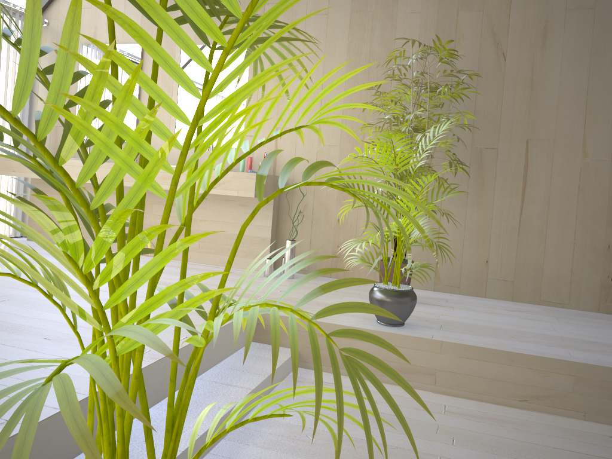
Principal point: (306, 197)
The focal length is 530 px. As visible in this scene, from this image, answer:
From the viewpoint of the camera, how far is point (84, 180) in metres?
0.60

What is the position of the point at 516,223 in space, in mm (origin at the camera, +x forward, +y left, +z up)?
(3786, -1503, -182)

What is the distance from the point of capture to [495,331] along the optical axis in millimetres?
2881

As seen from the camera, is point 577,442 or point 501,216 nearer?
point 577,442

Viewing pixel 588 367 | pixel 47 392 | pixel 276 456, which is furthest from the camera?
pixel 588 367

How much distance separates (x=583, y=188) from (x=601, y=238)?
36cm

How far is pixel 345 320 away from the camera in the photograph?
2887 mm

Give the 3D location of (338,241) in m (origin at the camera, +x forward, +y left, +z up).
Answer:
(4.17, -0.26, -0.34)

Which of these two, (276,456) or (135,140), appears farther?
(276,456)

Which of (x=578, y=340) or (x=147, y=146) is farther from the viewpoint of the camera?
(x=578, y=340)

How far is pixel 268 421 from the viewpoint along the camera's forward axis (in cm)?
218

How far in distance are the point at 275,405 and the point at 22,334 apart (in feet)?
3.65

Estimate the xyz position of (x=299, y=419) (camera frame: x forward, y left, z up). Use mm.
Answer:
(2213, 26, -929)

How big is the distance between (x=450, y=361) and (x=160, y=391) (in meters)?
1.40

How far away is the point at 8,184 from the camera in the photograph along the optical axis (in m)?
4.73

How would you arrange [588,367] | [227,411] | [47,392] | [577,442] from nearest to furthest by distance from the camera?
[47,392]
[227,411]
[577,442]
[588,367]

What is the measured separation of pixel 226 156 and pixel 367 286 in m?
3.24

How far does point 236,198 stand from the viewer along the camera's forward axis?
14.1 ft

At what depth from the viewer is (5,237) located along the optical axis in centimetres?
55

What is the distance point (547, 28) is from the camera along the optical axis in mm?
3726

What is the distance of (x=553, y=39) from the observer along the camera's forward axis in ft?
12.2

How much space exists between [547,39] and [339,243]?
2106mm

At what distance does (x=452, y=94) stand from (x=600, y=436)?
6.58ft
